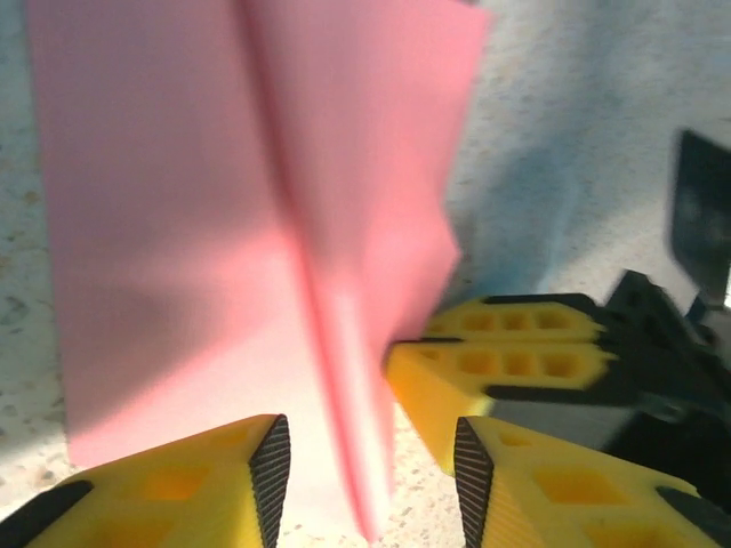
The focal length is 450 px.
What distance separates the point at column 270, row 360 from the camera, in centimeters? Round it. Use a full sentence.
The point at column 270, row 360 appears at a camera distance of 12 centimetres.
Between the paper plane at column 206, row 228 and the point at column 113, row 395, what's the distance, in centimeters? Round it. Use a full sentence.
The distance from the paper plane at column 206, row 228 to the point at column 113, row 395 is 4 centimetres.
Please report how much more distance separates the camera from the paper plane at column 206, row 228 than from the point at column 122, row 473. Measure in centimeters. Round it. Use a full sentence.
The paper plane at column 206, row 228 sits deeper in the scene than the point at column 122, row 473, by 3 centimetres.
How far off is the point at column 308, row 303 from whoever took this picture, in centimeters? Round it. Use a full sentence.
The z-distance from the camera to the point at column 308, row 303 is 12 centimetres.
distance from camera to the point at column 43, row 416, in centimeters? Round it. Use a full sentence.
The distance between the lens and the point at column 43, row 416 is 8 centimetres.
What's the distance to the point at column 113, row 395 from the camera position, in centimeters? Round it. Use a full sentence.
In camera coordinates, the point at column 113, row 395 has a depth of 9 centimetres.
